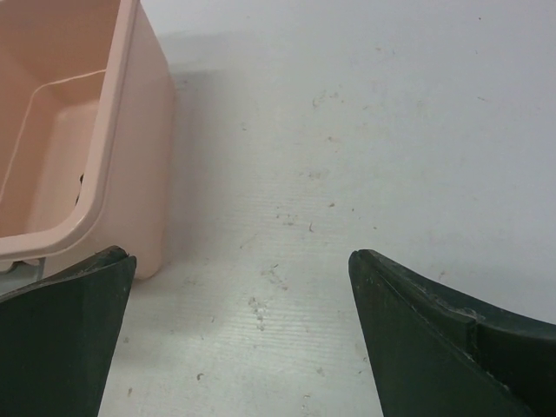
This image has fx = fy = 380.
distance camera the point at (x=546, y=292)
285mm
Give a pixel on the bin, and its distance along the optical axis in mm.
(x=143, y=174), 310mm
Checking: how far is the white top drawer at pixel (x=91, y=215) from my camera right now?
can't see any white top drawer
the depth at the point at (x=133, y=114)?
291mm
